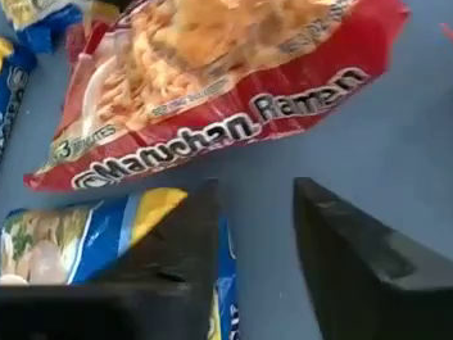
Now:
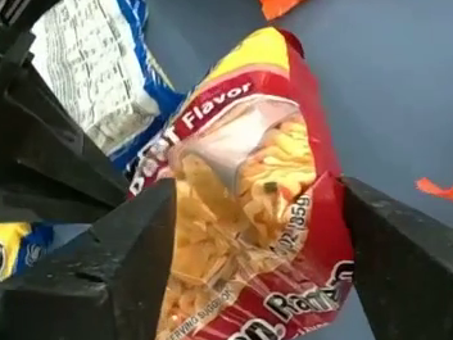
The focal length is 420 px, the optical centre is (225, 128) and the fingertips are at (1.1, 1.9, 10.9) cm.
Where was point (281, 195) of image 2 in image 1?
out of view
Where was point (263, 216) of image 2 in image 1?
[294, 2]
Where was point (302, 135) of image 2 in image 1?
out of view
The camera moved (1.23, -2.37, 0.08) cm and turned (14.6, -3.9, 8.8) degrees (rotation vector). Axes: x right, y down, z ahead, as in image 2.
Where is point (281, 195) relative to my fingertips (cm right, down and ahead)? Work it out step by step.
Match in image 1: out of view, so can't triangulate
Estimated depth ≈ 9.6 cm
Right of the camera = (x − centre x) × depth ÷ focal length = (281 − 225) × 9.6 ÷ 420 = 1.3 cm
Down from the camera = (y − centre y) × depth ÷ focal length = (195 − 128) × 9.6 ÷ 420 = 1.5 cm
From the fingertips = (right, down, depth) − fingertips = (1.3, 1.5, 9.6) − (1.1, 1.9, 10.9) = (0.2, -0.4, -1.3) cm
Between the fingers? yes
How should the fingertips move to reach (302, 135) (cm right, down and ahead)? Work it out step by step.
Match in image 1: out of view, so can't triangulate
Estimated depth ≈ 10.9 cm
Right of the camera = (x − centre x) × depth ÷ focal length = (302 − 225) × 10.9 ÷ 420 = 2.0 cm
Down from the camera = (y − centre y) × depth ÷ focal length = (135 − 128) × 10.9 ÷ 420 = 0.2 cm
From the fingertips = (right, down, depth) − fingertips = (2.0, 0.2, 10.9) − (1.1, 1.9, 10.9) = (0.9, -1.7, 0.0) cm
Between the fingers? maybe
